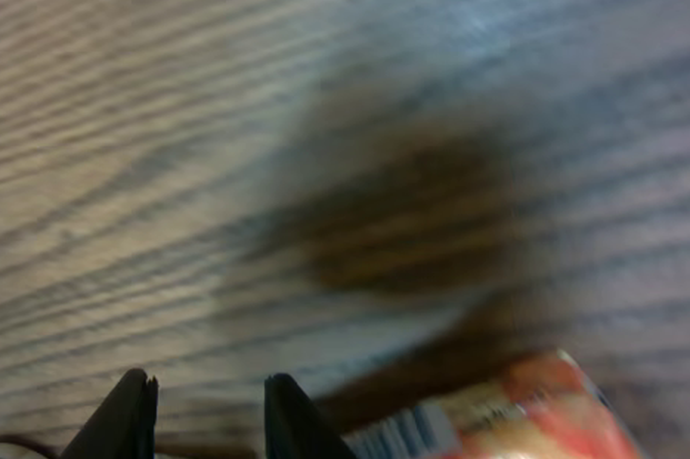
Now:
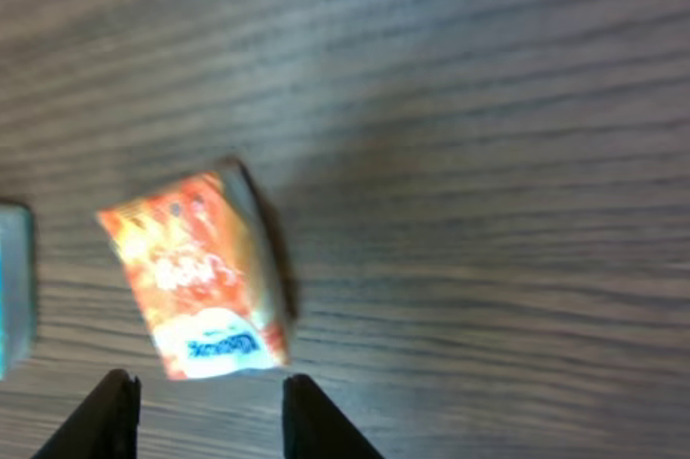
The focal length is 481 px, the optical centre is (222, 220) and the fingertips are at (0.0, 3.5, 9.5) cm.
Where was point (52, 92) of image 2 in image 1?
[288, 296]
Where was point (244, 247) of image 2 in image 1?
out of view
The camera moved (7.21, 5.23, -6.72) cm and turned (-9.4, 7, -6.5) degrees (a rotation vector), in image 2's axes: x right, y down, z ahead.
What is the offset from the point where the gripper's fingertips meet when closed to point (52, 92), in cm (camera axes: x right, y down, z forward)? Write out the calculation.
Match in image 1: (288, 296)
Lens distortion: small
With the camera's turn undone = (288, 296) rotated by (9.4, -7, 6.5) degrees = (224, 220)
Parallax in x = 224 − 52 = 172 px
Pixels from centre = 224 − 222 = 2 px
Depth = (focal length × move right − pixels from centre × move ahead) / parallax = (481 × 7.21 − 2 × (-6.72)) / 172 = (3468.01 − (-13.44)) / 172 = 3481.45 / 172 = 20.2 cm
Right of the camera = (x − centre x) × depth / focal length = (52 − 222) × 20.2 / 481 = -7.1 cm
Down from the camera = (y − centre y) × depth / focal length = (92 − 220) × 20.2 / 481 = -5.4 cm
From the fingertips = (right, down, depth) − fingertips = (-7.1, -5.4, 20.2) − (0.0, 3.5, 9.5) = (-7.1, -8.9, 10.7) cm
If I closed now, would that point be between the fingertips? no
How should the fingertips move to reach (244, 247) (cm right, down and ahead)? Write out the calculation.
Match in image 1: out of view, so can't triangulate
Depth by eye ≈ 16.7 cm
Right of the camera = (x − centre x) × depth / focal length = (244 − 222) × 16.7 / 481 = 0.8 cm
Down from the camera = (y − centre y) × depth / focal length = (247 − 220) × 16.7 / 481 = 0.9 cm
From the fingertips = (right, down, depth) − fingertips = (0.8, 0.9, 16.7) − (0.0, 3.5, 9.5) = (0.8, -2.6, 7.2) cm
If I closed now, would that point be between the fingertips? no
